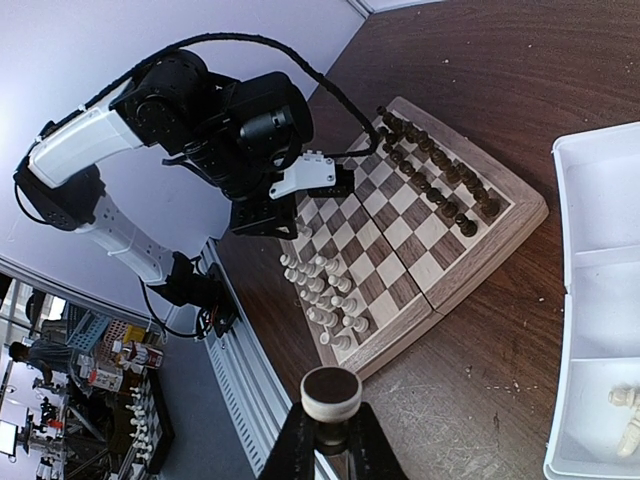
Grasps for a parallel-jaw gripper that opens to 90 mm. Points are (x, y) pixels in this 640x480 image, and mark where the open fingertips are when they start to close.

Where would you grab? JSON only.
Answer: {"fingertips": [[428, 214], [461, 197]]}

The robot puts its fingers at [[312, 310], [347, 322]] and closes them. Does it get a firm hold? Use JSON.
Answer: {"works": false, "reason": "blocked"}

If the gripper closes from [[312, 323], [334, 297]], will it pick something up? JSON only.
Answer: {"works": false, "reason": "blocked"}

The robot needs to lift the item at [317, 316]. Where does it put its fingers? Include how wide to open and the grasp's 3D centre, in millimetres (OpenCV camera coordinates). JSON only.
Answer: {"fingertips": [[317, 326], [339, 309]], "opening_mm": 35, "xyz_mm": [4, 91, 377]}

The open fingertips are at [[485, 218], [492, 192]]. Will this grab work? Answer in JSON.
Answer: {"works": true}

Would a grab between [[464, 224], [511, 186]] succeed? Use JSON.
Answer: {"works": false, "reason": "blocked"}

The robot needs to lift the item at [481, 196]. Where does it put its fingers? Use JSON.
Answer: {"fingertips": [[479, 217], [492, 192]]}

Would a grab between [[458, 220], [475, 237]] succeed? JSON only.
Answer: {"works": true}

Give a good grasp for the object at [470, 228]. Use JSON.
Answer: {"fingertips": [[446, 220], [490, 236]]}

